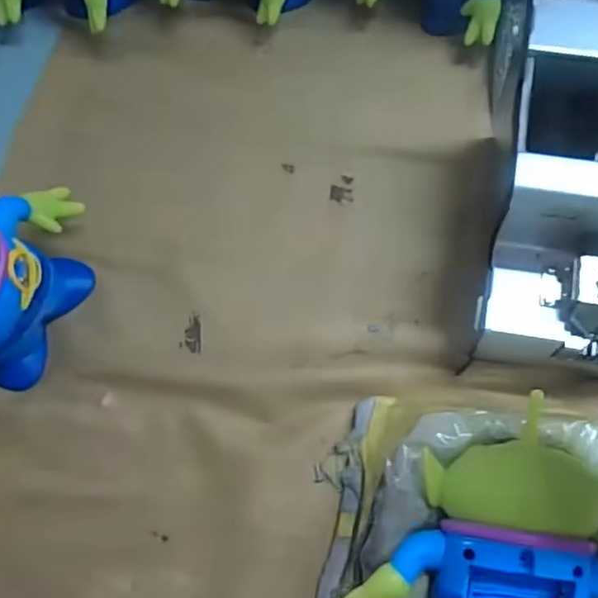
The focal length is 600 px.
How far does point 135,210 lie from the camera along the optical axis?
18.17 inches

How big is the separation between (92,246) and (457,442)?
29.1 centimetres

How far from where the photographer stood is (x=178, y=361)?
42.4 centimetres

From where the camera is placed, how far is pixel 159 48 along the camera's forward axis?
20.57 inches

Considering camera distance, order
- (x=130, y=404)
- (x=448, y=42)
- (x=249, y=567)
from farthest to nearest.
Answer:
(x=448, y=42), (x=130, y=404), (x=249, y=567)

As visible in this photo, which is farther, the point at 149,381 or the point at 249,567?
the point at 149,381

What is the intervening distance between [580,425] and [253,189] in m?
0.284

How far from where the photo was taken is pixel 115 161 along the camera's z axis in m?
0.474

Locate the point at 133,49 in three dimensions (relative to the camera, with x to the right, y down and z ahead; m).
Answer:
(-0.132, -0.207, 0.523)

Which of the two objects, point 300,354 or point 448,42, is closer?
point 300,354

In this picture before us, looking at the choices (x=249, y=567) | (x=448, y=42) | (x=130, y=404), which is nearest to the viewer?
(x=249, y=567)

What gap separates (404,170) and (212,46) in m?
0.198

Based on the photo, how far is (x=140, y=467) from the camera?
413 millimetres

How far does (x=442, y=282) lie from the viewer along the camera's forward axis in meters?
0.412

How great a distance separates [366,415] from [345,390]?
26mm

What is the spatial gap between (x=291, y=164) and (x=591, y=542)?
327mm

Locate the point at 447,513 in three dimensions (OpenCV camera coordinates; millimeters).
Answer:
(81, 116, 313)

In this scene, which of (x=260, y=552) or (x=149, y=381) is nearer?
(x=260, y=552)

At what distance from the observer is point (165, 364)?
16.74 inches

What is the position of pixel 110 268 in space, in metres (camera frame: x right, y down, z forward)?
(-0.129, -0.022, 0.452)

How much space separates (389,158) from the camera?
454 mm

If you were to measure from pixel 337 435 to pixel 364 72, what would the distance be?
0.292m

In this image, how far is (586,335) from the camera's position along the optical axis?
315 mm
